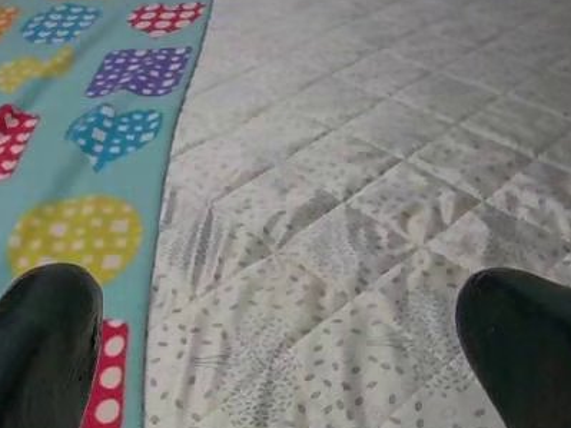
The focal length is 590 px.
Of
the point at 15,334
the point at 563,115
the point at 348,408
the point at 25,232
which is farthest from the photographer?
the point at 563,115

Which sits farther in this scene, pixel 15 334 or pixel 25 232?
pixel 25 232

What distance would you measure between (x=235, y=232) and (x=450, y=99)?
13.48 inches

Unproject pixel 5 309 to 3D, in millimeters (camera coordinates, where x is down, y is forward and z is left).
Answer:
(14, 79, 40)

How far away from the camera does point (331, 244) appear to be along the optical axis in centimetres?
55.8

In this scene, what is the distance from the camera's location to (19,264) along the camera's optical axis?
0.532 meters

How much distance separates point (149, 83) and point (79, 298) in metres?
0.733

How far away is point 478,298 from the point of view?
99 millimetres

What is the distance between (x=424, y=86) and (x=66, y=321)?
739mm

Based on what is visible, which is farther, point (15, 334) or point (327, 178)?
point (327, 178)

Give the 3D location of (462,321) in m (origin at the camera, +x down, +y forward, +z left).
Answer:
(0.019, 0.103, -0.031)

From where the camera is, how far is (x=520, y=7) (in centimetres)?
93.6

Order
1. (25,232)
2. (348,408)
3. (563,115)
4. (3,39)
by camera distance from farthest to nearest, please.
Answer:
1. (3,39)
2. (563,115)
3. (25,232)
4. (348,408)

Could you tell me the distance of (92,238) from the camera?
56.0cm

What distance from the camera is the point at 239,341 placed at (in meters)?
0.475

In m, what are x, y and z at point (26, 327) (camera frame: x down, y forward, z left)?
(0.015, 0.073, 0.034)

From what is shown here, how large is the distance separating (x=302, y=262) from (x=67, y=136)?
34.3 centimetres

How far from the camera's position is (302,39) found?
2.871 feet

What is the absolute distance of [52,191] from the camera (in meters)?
0.613

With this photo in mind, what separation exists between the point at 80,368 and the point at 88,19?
0.948m

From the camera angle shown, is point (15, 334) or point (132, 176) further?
point (132, 176)

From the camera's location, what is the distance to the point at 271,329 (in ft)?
1.585

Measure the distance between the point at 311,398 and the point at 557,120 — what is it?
466mm
